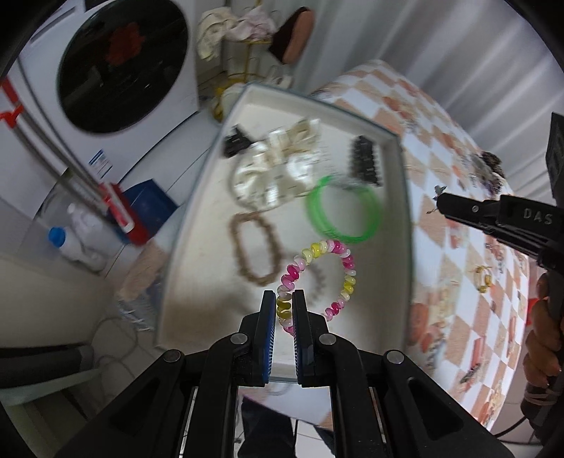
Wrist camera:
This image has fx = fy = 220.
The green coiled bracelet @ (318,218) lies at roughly 21.0 cm from the camera.
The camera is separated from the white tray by 16.9 cm.
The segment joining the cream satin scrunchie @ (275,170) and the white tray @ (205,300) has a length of 12.4 cm.
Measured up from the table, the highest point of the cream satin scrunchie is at 5.7 cm.
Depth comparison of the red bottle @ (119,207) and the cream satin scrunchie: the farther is the red bottle.
